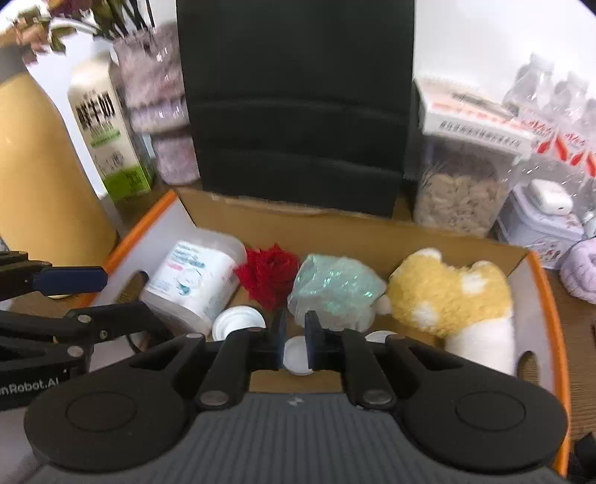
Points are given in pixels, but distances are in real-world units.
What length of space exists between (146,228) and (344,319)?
0.578ft

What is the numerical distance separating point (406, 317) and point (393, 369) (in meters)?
0.125

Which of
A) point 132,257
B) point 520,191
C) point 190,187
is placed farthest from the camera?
point 190,187

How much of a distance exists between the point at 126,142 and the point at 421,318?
0.415 m

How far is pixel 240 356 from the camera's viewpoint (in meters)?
0.076

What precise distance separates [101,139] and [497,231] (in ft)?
1.760

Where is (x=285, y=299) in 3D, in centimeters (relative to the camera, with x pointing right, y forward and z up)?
(-1.0, 21.2, -3.9)

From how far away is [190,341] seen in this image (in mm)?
84

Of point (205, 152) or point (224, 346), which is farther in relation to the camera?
point (205, 152)

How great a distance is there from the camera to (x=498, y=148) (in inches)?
6.59

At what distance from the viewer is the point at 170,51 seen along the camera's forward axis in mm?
240

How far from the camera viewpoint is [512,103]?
22.6cm

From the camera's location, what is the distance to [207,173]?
34.9cm

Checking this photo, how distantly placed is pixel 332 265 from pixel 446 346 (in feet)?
0.340

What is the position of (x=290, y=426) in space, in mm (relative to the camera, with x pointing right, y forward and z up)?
(-1, 47, -35)

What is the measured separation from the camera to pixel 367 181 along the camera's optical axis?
27.9 centimetres

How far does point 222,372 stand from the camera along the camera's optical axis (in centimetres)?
6.6

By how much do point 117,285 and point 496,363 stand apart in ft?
0.916

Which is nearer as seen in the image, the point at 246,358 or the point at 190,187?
the point at 246,358

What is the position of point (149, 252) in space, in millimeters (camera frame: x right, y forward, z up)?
(-127, 215, -3)

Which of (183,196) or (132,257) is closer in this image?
(132,257)

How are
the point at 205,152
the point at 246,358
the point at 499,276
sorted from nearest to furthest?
the point at 246,358 < the point at 499,276 < the point at 205,152

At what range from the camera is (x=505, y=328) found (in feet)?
0.478
